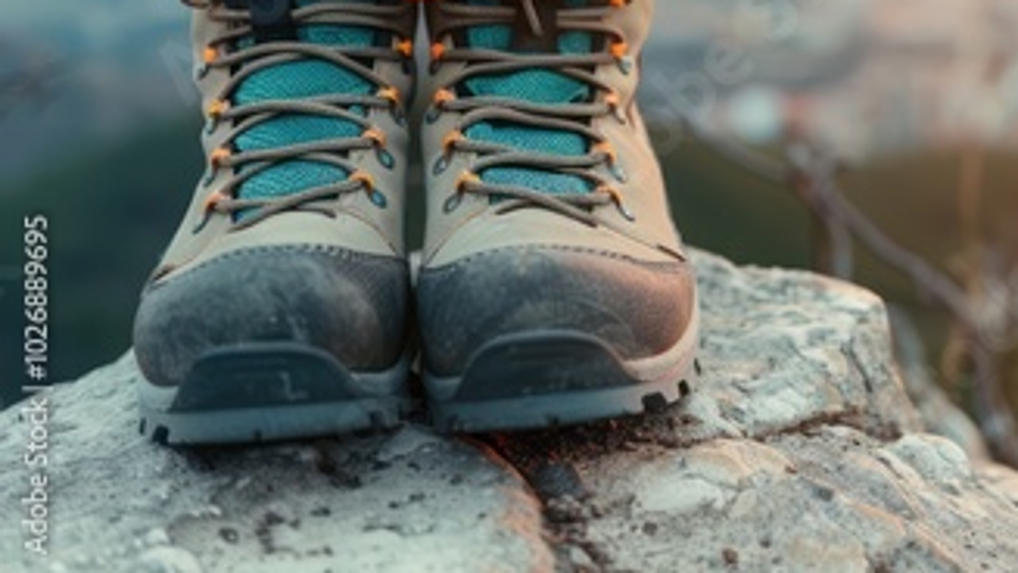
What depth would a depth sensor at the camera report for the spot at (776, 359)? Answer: Approx. 114.6cm
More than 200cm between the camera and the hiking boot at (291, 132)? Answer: No
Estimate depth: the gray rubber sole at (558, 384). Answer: Approx. 98.1cm
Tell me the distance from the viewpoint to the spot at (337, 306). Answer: Approx. 98.0cm
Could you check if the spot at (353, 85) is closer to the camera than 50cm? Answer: No
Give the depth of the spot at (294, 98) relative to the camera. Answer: Approx. 106.0cm
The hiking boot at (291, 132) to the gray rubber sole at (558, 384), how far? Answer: Approx. 16.7cm
